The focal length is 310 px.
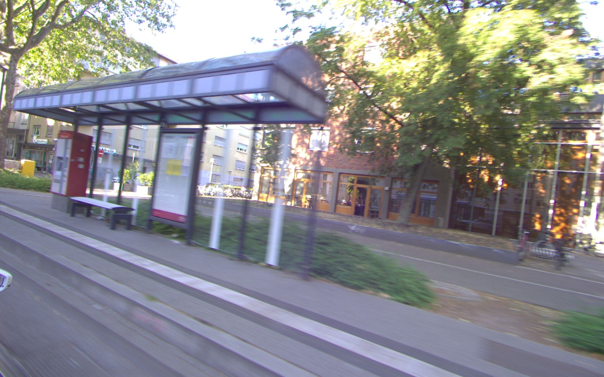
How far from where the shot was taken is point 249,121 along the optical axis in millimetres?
5019

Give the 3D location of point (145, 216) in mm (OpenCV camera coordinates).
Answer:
(-3806, 450, 7487)

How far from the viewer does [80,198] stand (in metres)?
7.88

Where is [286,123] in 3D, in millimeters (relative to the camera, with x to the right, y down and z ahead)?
(-272, -1121, 4903)

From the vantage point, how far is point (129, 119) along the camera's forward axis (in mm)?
7178

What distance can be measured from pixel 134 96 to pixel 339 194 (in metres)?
19.7

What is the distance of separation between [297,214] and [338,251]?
9358 millimetres

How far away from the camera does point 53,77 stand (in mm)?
20623

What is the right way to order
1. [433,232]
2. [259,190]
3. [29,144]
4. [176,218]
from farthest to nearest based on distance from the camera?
[29,144]
[259,190]
[433,232]
[176,218]

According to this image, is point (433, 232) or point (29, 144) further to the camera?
point (29, 144)

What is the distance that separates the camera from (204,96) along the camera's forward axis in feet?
12.8

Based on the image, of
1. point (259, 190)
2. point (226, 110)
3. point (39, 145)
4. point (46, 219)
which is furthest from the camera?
point (39, 145)

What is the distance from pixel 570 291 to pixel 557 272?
8.69ft

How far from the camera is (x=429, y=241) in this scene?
11011mm

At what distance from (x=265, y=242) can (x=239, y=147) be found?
47.0 m

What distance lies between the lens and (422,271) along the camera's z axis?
7.50 meters

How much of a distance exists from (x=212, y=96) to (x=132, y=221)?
428 centimetres

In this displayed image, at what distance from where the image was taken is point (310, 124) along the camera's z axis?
4693 mm

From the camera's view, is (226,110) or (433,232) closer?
(226,110)

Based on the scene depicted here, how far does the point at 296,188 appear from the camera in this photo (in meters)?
25.7

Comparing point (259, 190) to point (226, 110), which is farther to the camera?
point (259, 190)

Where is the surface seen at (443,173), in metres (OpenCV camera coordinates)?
(8.89, -1.43, 19.65)

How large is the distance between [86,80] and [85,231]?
2.92 metres
